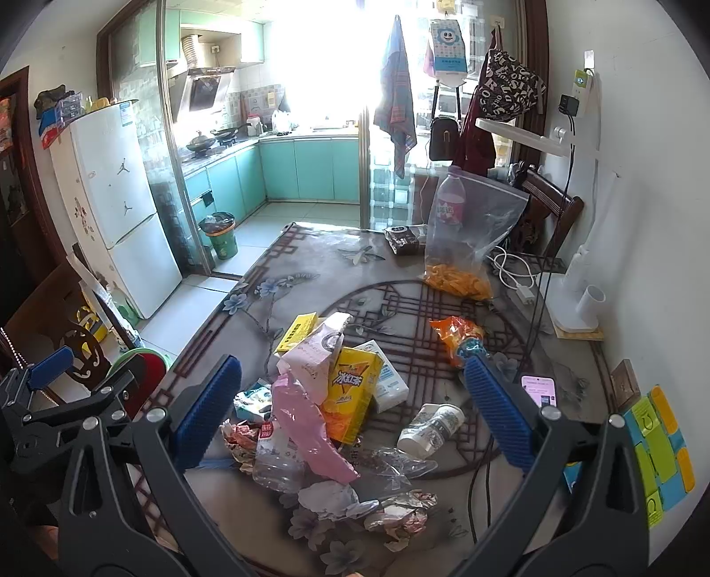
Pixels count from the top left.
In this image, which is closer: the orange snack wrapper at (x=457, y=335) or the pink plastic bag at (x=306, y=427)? pink plastic bag
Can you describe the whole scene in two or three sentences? A table with a floral and lattice pattern holds a pile of crumpled wrappers, boxes and plastic, with a clear bag of orange pieces farther back. Behind it is a bright kitchen with turquoise cabinets, and a white fridge stands to the left. Bags and a towel hang near the glass doorway, and black gripper arms reach in from the bottom.
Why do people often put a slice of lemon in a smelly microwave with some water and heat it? The lemony steam loosens grime and helps freshen the smell.
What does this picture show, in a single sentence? Two black gripper arms with blue pads reach over a dining table littered with empty packaging, with a kitchen in the background.
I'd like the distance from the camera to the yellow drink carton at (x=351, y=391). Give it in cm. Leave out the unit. 34.1
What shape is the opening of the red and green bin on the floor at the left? Its opening is round.
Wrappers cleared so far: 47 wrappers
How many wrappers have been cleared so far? 47 wrappers
